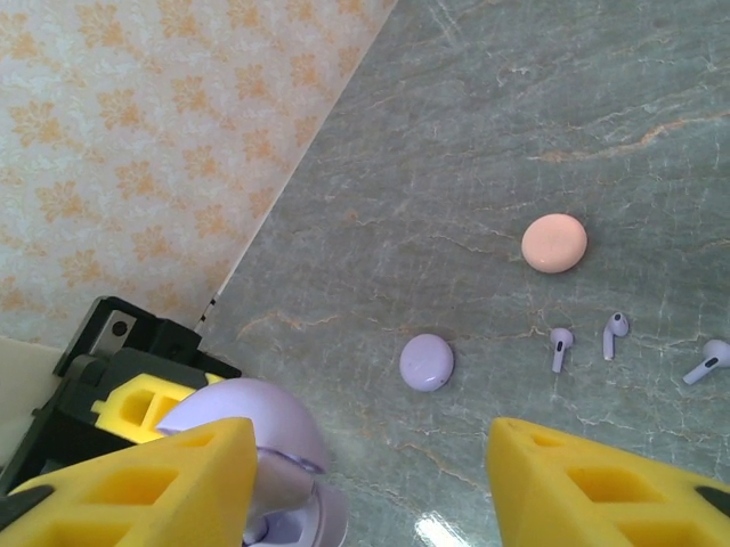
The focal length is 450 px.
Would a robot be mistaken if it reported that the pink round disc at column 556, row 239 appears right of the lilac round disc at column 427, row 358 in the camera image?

no

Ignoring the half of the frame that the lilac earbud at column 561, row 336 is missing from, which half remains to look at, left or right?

right

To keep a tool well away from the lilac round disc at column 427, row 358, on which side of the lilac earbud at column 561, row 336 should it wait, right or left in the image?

right

